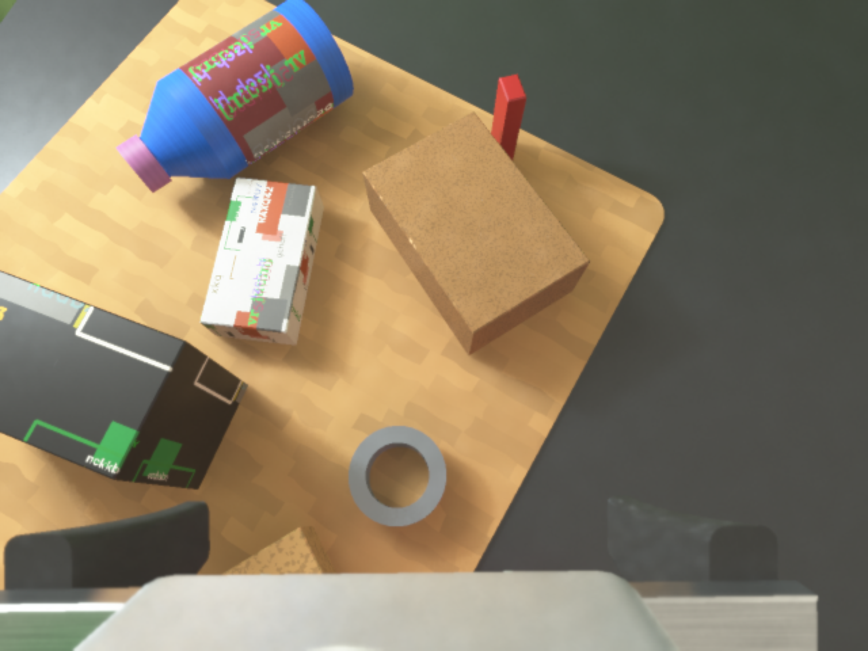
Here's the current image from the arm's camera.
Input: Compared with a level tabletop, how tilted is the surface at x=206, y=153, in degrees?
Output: 70
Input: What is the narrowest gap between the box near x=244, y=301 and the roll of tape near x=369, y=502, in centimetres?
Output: 6.9
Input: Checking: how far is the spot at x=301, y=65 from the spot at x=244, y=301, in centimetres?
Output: 13.5
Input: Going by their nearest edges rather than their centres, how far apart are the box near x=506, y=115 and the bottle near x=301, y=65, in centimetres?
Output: 8.6
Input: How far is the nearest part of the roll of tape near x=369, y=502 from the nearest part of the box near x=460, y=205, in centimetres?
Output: 5.2
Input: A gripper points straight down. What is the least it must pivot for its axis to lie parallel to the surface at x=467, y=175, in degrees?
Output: 90
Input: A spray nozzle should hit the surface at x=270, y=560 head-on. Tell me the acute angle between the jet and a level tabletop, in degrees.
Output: 90
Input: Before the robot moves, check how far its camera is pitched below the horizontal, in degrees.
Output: 72
